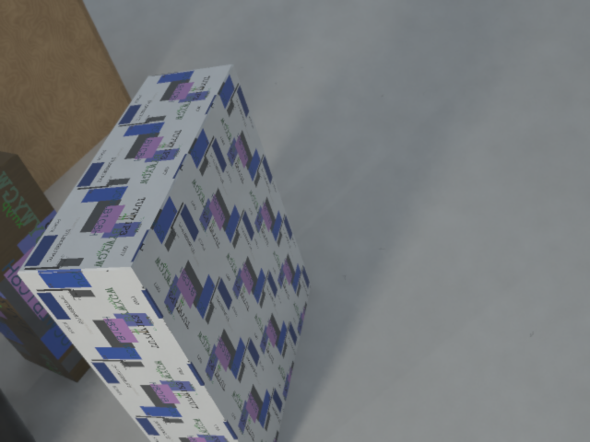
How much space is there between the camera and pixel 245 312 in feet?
1.287

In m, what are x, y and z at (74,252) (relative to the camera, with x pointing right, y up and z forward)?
(-0.103, -0.015, 0.292)

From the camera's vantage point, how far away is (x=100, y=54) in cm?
79.1

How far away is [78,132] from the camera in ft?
2.569

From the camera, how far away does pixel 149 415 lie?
0.369m

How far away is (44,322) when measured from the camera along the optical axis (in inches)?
18.89

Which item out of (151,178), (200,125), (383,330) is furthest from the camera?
(383,330)

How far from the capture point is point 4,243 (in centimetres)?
43.9

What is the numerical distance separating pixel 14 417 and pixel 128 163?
0.778ft

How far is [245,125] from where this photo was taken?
1.345 feet

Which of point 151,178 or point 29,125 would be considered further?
point 29,125

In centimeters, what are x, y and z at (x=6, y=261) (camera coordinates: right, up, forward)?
(-20.3, -2.8, 44.4)

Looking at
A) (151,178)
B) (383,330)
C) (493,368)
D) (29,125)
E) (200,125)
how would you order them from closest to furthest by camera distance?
(151,178), (200,125), (493,368), (383,330), (29,125)

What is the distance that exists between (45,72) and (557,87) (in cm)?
56.8

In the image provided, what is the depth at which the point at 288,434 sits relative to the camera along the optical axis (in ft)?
1.428

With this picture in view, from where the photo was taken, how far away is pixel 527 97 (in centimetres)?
65.1

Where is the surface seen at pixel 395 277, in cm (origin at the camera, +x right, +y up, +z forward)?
(8.3, -4.7, 51.5)

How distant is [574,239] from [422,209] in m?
0.130

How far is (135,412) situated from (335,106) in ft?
1.513

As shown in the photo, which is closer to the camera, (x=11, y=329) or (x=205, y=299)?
(x=205, y=299)

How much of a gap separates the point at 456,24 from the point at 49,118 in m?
0.518

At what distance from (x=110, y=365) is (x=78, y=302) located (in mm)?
53
